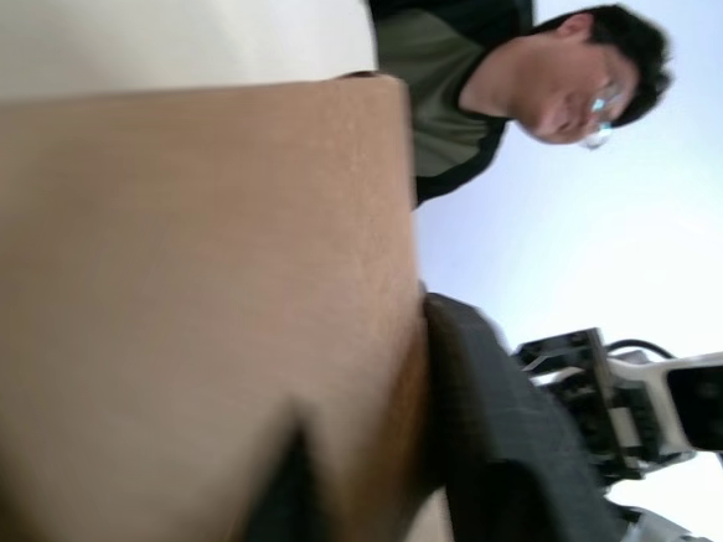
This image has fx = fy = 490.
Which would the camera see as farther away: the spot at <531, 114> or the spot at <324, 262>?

The spot at <531, 114>.

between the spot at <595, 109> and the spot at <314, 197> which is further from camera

The spot at <595, 109>.

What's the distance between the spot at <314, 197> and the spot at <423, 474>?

4.5 centimeters.

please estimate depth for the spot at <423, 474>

7.4 centimeters.

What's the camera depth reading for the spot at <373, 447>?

6.9 centimeters.

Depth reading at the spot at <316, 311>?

6.8 centimeters.

